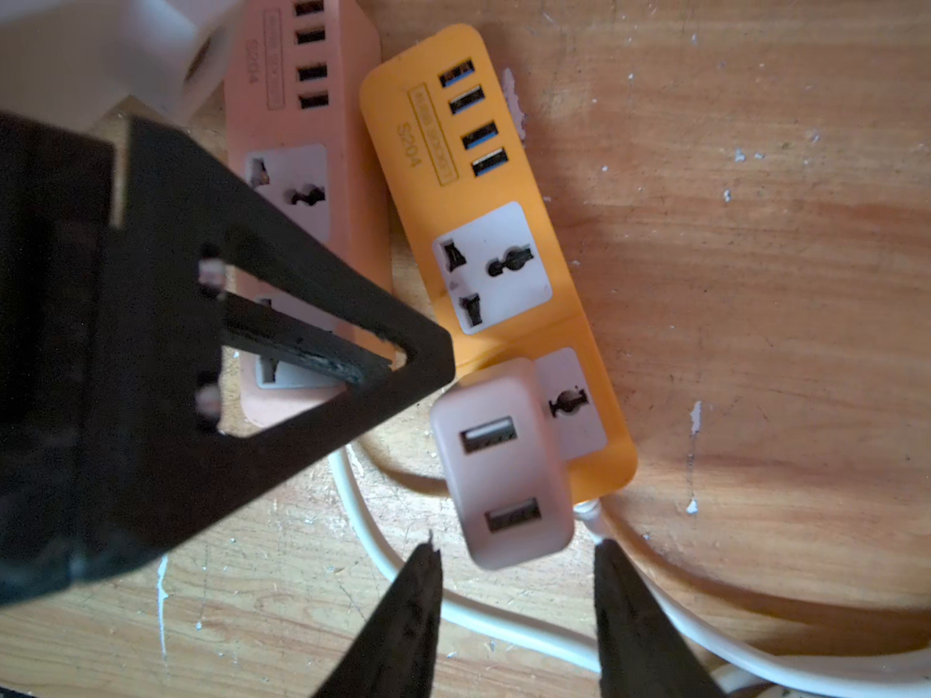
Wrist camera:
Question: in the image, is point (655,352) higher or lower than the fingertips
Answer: In the image, point (655,352) appears higher than the fingertips.

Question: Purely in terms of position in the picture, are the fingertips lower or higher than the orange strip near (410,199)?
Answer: In the picture, the fingertips appear lower than the orange strip near (410,199).

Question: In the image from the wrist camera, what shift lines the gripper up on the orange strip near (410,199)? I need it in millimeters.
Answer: Lining the jaws up with the orange strip near (410,199) requires a translation of 39 mm left and 68 mm up.

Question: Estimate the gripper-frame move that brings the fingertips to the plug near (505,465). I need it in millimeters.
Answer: Getting the fingertips onto the plug near (505,465) requires moving 4 mm left, 12 mm up and 19 mm forward.

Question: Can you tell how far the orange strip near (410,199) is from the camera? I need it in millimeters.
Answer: In this image, the depth of the orange strip near (410,199) is roughly 138 mm.

